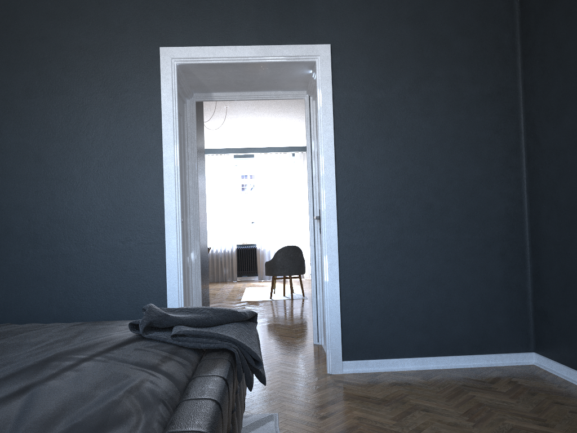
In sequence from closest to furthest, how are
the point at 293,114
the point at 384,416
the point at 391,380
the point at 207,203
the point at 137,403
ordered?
1. the point at 137,403
2. the point at 384,416
3. the point at 391,380
4. the point at 293,114
5. the point at 207,203

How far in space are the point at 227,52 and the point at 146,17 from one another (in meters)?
0.61

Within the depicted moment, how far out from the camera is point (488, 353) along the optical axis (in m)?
3.50

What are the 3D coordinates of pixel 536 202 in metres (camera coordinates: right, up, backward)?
(1.70, 0.15, -3.42)

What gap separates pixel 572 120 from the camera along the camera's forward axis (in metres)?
3.00

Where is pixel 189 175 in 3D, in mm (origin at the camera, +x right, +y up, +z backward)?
(-859, 424, -4341)

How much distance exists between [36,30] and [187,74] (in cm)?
105

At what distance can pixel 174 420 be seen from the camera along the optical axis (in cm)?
111

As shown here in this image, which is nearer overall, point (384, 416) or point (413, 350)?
point (384, 416)

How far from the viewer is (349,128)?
11.5ft

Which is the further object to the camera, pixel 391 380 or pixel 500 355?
pixel 500 355

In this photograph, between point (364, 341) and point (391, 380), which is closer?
point (391, 380)

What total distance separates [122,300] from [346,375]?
63.1 inches

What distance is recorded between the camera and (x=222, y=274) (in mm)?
10873

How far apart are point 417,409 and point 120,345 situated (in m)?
1.74

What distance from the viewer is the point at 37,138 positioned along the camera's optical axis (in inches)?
134

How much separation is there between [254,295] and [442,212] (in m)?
5.03

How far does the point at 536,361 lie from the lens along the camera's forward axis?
3.47m

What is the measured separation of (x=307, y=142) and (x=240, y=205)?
23.0ft

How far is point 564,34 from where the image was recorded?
3043 mm

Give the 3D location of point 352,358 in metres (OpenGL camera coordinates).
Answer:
(0.44, -0.93, -3.46)

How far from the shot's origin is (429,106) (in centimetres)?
352

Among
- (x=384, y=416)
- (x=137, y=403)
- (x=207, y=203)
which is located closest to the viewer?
(x=137, y=403)
